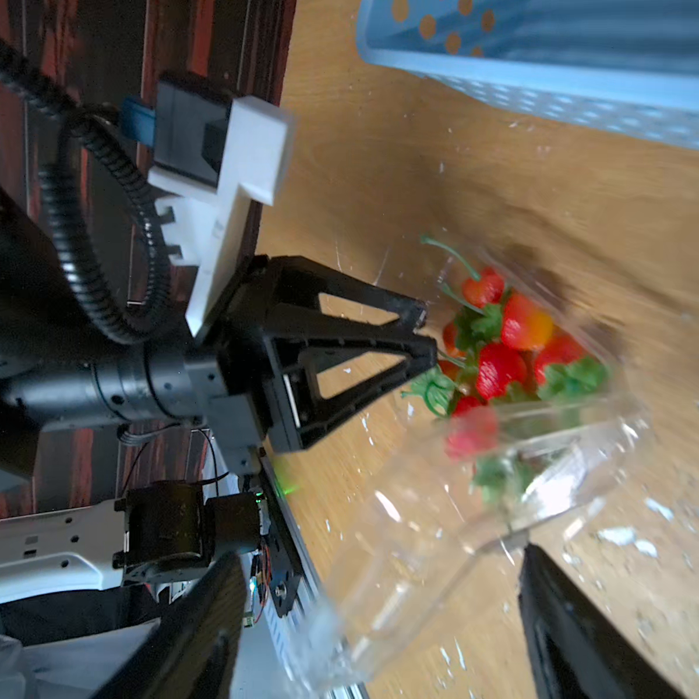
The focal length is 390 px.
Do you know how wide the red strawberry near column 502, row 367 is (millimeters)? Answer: 20 mm
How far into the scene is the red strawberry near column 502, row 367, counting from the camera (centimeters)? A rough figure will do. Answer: 17 cm
